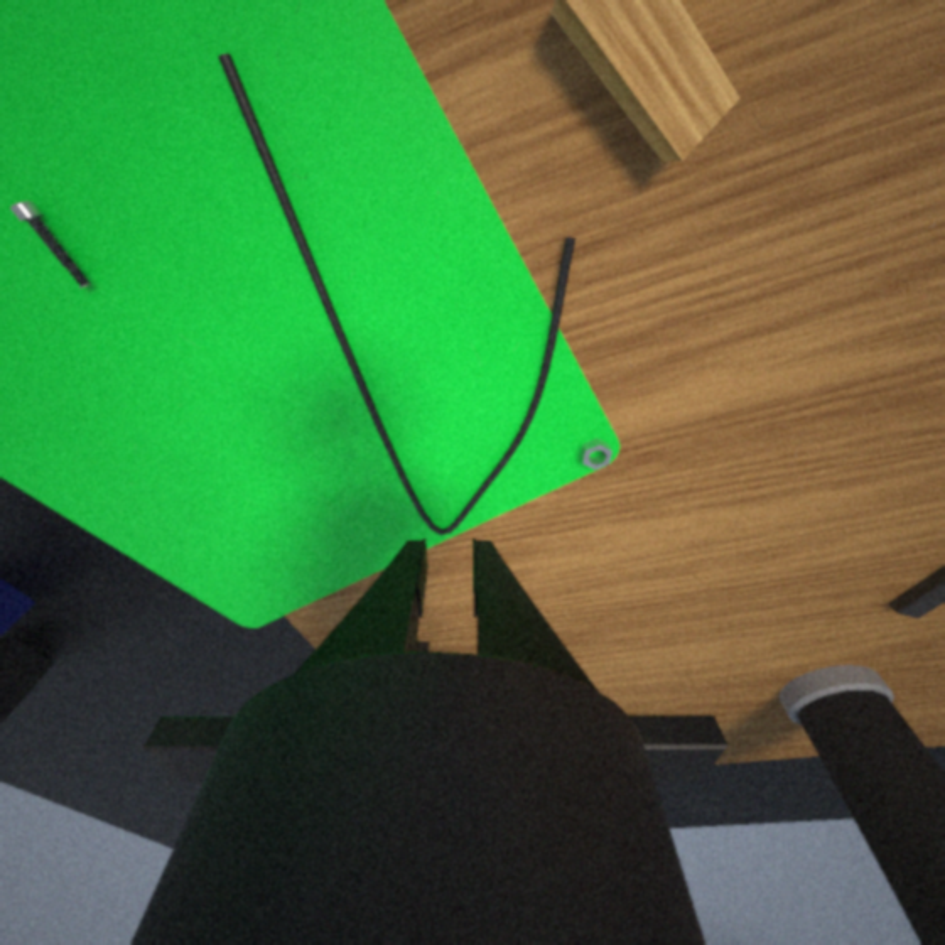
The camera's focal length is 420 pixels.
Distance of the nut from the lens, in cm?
~26.2 cm
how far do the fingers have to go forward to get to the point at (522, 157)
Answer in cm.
~13.2 cm
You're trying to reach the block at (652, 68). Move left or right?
right
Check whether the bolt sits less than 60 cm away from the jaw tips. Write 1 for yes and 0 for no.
1
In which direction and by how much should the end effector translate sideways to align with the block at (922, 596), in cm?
right 35.4 cm
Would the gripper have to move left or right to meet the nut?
right
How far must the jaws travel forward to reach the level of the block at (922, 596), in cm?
~12.1 cm
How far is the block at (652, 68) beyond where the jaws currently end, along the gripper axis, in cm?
~10.7 cm
